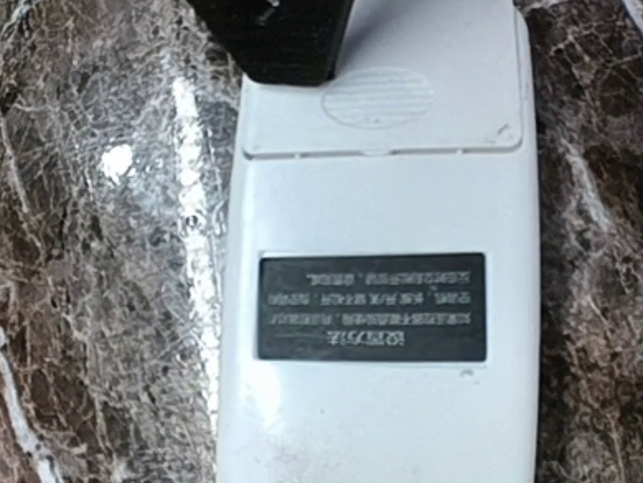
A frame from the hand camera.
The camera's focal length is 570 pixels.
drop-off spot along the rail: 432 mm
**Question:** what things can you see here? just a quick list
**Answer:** remote, label, marbled surface, gripper tip

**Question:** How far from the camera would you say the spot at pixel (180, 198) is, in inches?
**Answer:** Roughly 4.7 inches

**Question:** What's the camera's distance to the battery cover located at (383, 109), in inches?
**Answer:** Roughly 3.7 inches

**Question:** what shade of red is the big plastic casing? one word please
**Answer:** white

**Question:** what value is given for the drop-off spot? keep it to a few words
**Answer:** 432 mm

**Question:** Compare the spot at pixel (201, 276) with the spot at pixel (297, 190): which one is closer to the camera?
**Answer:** The spot at pixel (297, 190)

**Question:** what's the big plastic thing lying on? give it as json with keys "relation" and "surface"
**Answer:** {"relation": "on", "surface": "marbled surface"}

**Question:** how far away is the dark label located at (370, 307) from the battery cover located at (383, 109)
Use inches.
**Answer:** Roughly 1.3 inches

